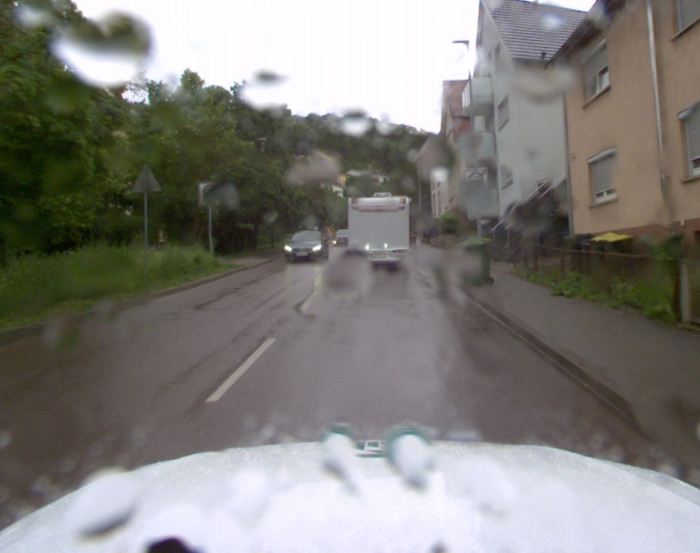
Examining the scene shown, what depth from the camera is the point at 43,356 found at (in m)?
7.50

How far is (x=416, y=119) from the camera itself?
20425 millimetres

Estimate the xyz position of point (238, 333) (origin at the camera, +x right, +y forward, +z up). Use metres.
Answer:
(-1.59, 8.59, -0.78)

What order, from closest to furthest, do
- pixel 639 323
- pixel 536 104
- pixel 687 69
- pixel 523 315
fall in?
pixel 639 323, pixel 523 315, pixel 687 69, pixel 536 104

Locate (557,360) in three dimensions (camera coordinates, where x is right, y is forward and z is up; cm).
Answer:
(232, 647, -90)

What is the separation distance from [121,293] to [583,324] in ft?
30.5

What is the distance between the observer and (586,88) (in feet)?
52.0

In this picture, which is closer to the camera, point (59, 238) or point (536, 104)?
point (536, 104)

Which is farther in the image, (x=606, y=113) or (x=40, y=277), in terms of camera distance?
(x=606, y=113)

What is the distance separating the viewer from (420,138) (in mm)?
20734

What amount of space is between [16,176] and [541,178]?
19.2m

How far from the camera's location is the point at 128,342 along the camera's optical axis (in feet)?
26.6

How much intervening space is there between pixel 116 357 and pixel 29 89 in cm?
516

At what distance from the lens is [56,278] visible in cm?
1095

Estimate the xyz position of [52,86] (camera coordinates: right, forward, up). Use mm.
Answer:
(-5221, 10171, 3335)

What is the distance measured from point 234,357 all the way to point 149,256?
32.8ft

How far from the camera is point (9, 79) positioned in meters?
9.07

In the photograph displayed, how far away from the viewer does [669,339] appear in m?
6.58

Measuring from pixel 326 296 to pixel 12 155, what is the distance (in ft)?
21.6

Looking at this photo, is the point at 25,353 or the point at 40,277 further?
the point at 40,277

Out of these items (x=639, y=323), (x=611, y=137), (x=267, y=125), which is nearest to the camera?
(x=639, y=323)

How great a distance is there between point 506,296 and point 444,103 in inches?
1427

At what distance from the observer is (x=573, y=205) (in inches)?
681
